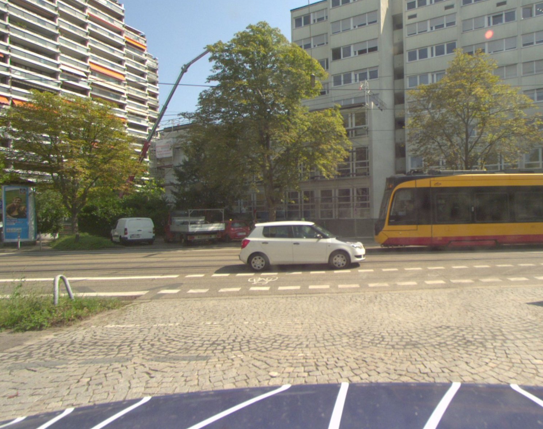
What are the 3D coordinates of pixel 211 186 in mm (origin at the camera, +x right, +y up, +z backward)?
(-4205, 2129, -26817)

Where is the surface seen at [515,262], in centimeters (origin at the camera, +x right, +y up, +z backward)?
(850, -168, -995)

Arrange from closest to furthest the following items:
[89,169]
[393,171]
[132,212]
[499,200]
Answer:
1. [499,200]
2. [89,169]
3. [132,212]
4. [393,171]

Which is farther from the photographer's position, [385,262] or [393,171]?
[393,171]

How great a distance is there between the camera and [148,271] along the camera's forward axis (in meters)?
12.2

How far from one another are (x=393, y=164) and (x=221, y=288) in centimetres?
2987

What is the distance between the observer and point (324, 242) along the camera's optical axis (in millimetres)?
9911

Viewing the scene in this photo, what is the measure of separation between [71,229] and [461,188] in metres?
24.6

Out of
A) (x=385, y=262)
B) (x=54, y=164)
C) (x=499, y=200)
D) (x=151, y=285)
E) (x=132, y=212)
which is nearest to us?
(x=151, y=285)

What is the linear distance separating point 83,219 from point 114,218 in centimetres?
233

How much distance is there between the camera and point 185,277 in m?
10.7

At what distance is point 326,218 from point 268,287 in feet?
75.5

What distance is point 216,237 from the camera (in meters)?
21.0

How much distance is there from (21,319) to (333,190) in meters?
26.4

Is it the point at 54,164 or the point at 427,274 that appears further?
the point at 54,164

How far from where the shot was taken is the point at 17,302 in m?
6.37

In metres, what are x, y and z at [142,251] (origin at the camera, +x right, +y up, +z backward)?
(-6.86, -2.07, -20.52)

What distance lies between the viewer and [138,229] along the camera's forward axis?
74.5ft

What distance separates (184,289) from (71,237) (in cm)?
1860

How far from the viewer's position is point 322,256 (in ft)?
32.5

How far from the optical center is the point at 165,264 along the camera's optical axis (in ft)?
44.9

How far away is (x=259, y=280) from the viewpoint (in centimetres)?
968

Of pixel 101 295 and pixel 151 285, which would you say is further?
pixel 151 285
